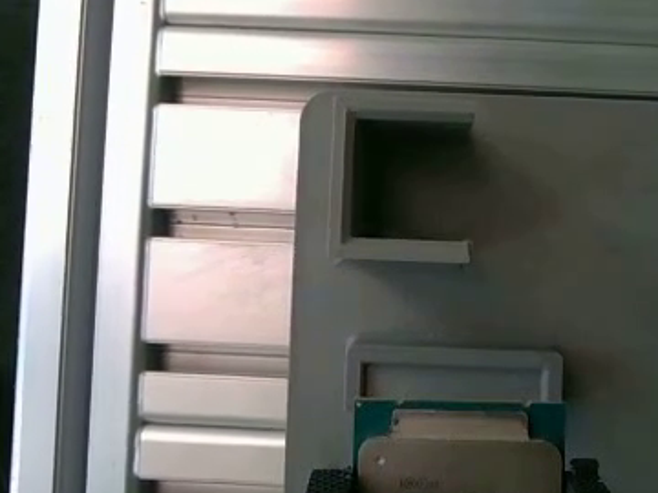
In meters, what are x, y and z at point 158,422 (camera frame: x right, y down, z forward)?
(-0.050, 0.052, 0.226)

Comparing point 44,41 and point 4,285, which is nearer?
point 44,41

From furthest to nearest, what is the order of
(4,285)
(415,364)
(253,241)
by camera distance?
(4,285)
(253,241)
(415,364)

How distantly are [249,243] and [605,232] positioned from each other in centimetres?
10.4

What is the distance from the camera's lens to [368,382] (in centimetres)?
19.9

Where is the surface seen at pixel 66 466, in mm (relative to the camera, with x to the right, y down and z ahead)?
(-77, 65, 228)

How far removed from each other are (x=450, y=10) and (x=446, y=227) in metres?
0.066

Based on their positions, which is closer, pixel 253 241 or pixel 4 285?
pixel 253 241

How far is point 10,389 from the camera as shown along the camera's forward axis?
1.145m

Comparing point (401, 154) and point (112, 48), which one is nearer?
point (401, 154)

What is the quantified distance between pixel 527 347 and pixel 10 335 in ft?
3.559

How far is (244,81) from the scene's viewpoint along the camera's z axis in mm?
221

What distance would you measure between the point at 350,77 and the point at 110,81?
0.236 feet

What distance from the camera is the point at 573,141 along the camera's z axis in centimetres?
20.0

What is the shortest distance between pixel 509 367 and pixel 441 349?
19mm

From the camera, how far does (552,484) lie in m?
0.146

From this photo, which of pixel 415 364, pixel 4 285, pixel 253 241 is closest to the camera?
pixel 415 364

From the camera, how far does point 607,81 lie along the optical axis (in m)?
0.205

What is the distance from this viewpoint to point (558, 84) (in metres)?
0.207

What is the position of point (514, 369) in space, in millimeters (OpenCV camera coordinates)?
(50, 33, 192)

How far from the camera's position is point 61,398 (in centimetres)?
22.8

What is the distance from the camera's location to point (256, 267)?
219mm

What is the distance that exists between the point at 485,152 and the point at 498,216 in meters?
0.019
